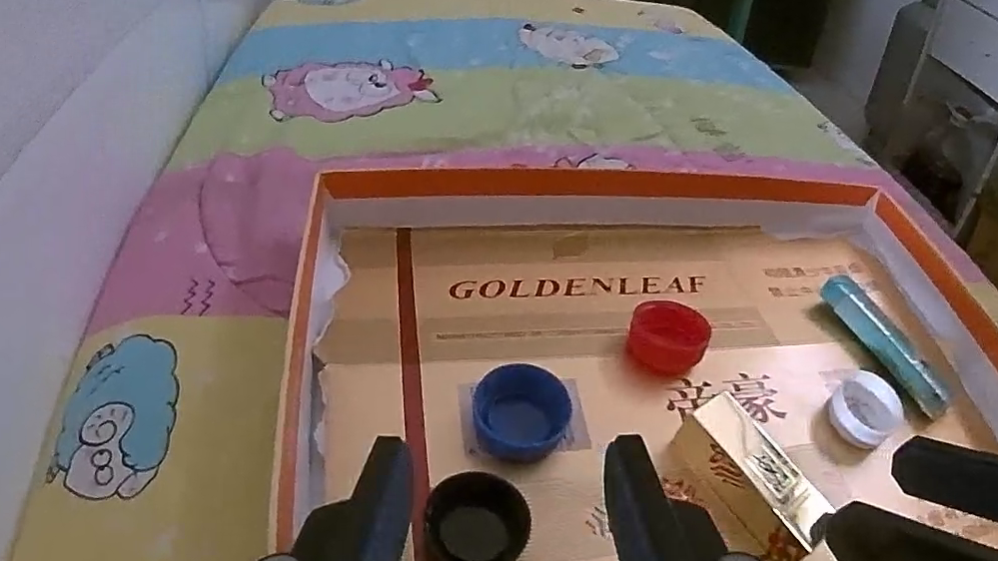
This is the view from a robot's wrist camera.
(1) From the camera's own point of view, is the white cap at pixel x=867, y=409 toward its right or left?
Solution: Right
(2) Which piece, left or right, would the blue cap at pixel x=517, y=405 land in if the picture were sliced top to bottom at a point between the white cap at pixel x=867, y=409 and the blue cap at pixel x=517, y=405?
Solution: Left
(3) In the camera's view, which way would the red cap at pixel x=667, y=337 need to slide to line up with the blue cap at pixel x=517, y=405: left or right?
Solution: Left
